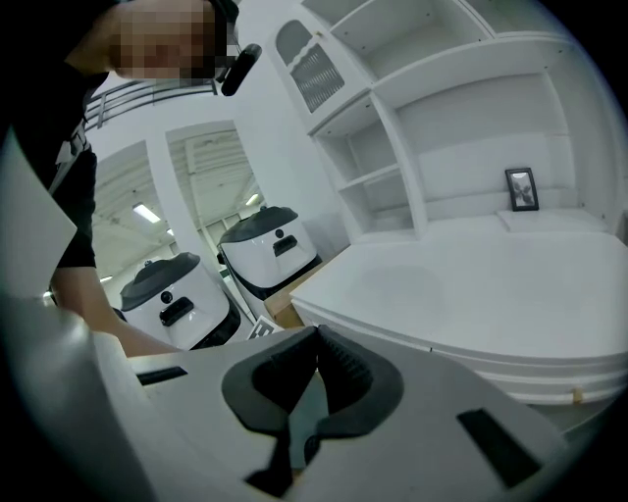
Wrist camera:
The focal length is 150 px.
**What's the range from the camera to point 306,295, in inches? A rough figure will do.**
Approximately 17 inches.

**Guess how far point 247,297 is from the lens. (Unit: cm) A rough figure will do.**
92 centimeters, roughly.

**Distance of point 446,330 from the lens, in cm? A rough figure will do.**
Roughly 17 centimeters from the viewpoint.

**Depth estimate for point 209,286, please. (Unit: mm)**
Maybe 677 millimeters.

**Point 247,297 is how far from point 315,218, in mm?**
It's about 775 millimeters.

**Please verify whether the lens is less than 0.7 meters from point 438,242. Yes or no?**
Yes

